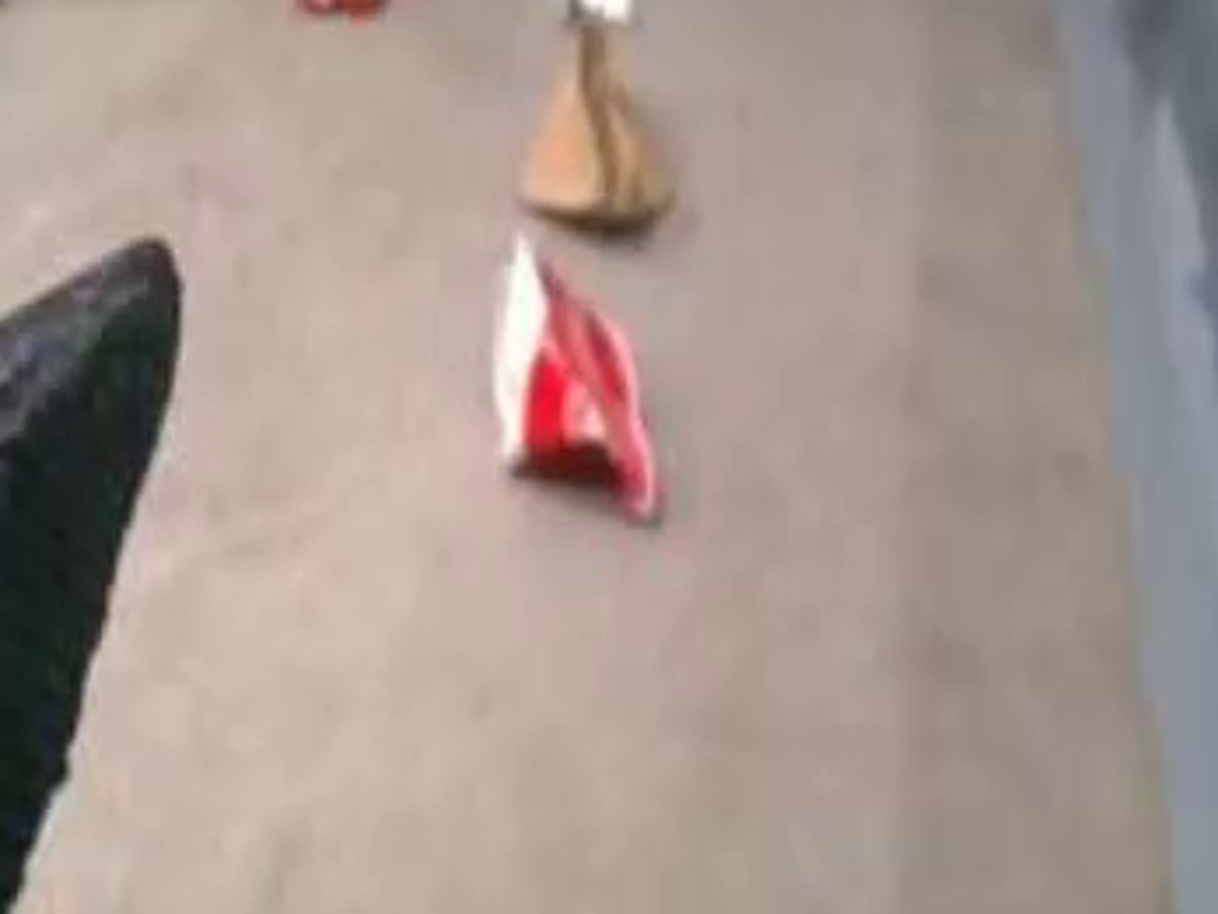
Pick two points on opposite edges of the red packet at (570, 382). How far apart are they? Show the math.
Actual size ≈ 7.5 cm
Endpoints: (495, 395), (633, 372)
Apparent size = √((633 − 495)² + (395 − 372)²) = 140 px
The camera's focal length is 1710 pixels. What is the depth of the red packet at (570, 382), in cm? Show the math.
Distance = focal length × actual size ÷ apparent size = 1710 × 7.5 ÷ 140 = 91.6 cm
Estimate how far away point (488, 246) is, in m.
1.091
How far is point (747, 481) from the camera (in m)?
0.884
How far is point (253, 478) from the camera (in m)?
0.854
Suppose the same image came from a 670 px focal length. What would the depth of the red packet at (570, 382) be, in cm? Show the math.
Distance = focal length × actual size ÷ apparent size = 670 × 7.5 ÷ 140 = 35.9 cm
